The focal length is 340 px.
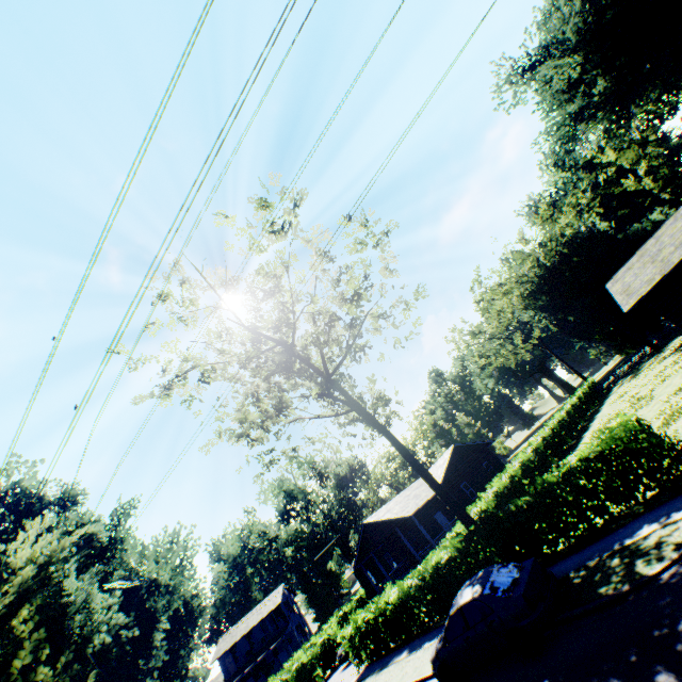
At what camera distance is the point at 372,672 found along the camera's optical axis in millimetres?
17828

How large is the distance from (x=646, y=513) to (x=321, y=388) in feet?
61.0

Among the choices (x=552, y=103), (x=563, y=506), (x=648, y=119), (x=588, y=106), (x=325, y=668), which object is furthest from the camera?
(x=648, y=119)

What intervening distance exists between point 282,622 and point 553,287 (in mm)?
59522

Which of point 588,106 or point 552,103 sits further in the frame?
point 552,103

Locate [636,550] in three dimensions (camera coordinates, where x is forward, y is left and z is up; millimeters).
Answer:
(8539, -7405, -5244)

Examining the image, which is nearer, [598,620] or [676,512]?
[598,620]

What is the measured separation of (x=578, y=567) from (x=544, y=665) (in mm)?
3456

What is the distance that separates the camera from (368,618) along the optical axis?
19.8 m

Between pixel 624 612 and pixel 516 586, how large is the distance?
92.4 inches

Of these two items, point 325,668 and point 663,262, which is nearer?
point 663,262

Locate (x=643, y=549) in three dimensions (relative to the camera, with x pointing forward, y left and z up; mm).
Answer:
(8367, -7413, -5112)

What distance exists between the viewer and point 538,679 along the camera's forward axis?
24.7ft

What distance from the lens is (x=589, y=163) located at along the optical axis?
52.7 m

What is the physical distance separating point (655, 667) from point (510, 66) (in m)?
51.9

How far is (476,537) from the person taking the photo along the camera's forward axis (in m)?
14.2

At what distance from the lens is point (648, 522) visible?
9211mm

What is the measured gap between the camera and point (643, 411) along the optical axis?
20.3 meters

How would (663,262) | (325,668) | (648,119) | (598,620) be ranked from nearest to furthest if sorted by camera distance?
(598,620), (663,262), (325,668), (648,119)

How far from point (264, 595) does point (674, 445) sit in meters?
93.7

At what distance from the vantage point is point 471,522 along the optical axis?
17953 millimetres

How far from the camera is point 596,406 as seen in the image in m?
39.3

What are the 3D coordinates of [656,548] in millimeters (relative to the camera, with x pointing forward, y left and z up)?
(7973, -7387, -4846)
